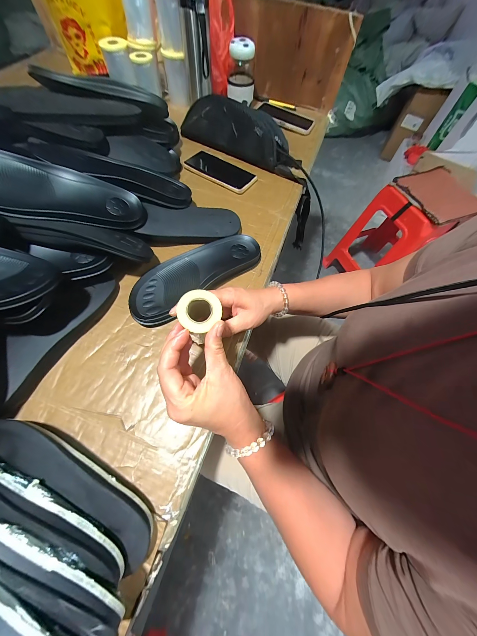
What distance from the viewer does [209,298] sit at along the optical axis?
0.238 metres

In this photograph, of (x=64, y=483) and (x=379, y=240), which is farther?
(x=379, y=240)

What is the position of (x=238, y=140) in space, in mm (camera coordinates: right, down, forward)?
(-1, -409, 513)

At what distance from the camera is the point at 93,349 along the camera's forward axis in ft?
1.084

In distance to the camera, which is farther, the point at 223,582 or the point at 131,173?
the point at 223,582

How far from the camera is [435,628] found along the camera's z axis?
0.474ft

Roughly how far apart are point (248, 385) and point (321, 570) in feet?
2.766

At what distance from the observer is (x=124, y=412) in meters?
0.295

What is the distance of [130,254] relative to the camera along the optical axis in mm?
337

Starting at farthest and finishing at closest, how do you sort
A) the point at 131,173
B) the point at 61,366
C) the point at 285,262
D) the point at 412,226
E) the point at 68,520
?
1. the point at 285,262
2. the point at 412,226
3. the point at 131,173
4. the point at 61,366
5. the point at 68,520

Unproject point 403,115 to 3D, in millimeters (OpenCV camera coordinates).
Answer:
(1224, -1505, 1661)

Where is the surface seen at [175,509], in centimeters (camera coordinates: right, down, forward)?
(-7.3, 22.0, 25.6)

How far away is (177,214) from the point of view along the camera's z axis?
1.375ft

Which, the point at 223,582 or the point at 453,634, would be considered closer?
the point at 453,634

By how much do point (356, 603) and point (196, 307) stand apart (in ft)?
1.032

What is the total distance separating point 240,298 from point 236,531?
0.945m

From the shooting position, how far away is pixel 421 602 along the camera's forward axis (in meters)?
0.155

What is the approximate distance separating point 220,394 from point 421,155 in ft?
6.488

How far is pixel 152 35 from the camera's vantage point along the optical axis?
1.922 feet

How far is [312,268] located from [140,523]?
4.489ft

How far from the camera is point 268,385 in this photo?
42.10 inches

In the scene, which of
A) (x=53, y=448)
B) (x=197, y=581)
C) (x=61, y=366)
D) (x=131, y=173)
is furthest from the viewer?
(x=197, y=581)
